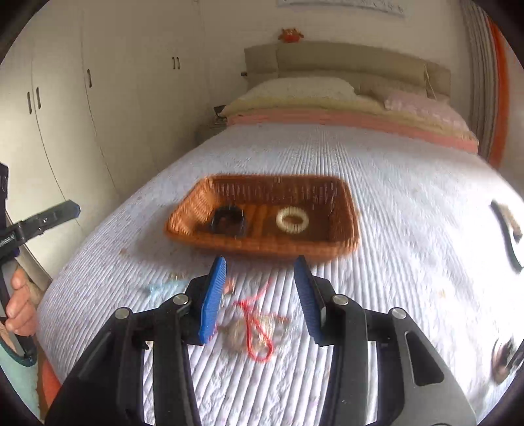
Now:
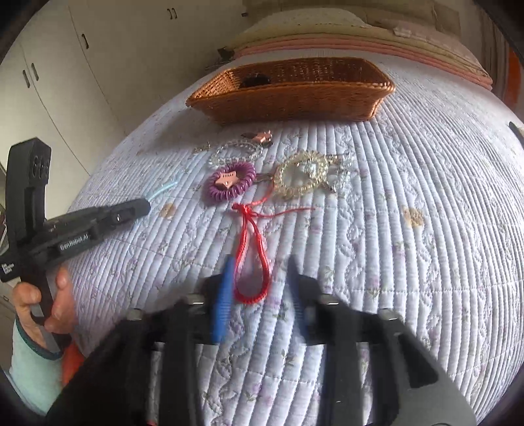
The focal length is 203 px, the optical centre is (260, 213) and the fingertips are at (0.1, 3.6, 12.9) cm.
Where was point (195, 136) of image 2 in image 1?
[172, 253]
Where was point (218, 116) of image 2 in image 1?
[193, 244]
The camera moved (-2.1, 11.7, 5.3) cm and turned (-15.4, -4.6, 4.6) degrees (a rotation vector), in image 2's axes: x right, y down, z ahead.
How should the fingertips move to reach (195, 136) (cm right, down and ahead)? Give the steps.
Match in image 1: (172, 253)
Lens distortion: too large to triangulate
Depth by eye ≈ 29.4 cm
Right of the camera ≈ -10.5 cm
Down from the camera ≈ -12.2 cm
From the fingertips = (right, down, depth) − fingertips = (-10.5, -12.2, 29.4) − (0.1, 3.6, 12.9) = (-10.6, -15.8, 16.5) cm
Between the fingers? no
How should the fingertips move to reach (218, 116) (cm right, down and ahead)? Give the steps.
Match in image 1: (193, 244)
Lens distortion: too large to triangulate
Depth by eye ≈ 27.0 cm
Right of the camera ≈ -6.2 cm
Down from the camera ≈ -14.3 cm
From the fingertips = (right, down, depth) − fingertips = (-6.2, -14.3, 27.0) − (0.1, 3.6, 12.9) = (-6.3, -17.9, 14.1) cm
Between the fingers? no
